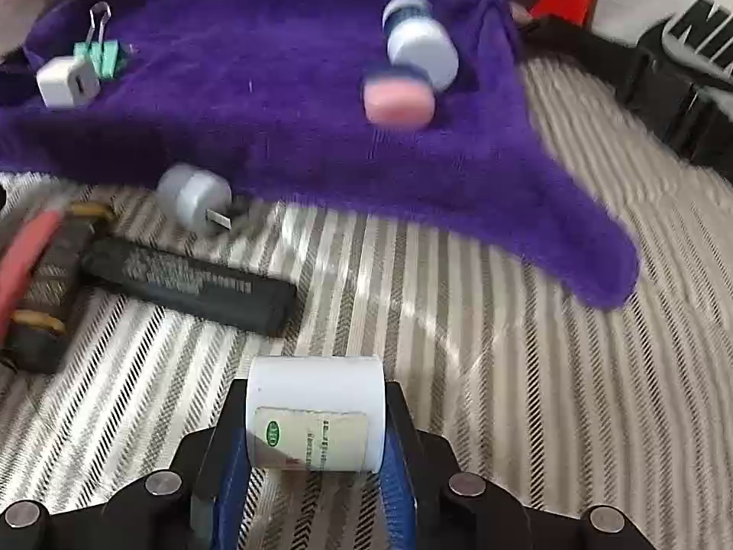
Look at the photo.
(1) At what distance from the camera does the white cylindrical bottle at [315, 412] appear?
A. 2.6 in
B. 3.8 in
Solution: B. 3.8 in
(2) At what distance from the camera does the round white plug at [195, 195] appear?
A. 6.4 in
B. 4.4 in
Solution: A. 6.4 in
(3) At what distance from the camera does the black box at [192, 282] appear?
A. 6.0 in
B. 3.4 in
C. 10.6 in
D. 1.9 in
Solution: A. 6.0 in
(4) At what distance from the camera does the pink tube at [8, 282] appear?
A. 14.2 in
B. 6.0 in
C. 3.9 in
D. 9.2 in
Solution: B. 6.0 in
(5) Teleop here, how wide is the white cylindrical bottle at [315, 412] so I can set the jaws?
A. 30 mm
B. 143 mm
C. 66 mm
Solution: A. 30 mm
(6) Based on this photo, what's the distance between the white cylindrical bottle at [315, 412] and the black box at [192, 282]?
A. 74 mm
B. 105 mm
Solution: A. 74 mm
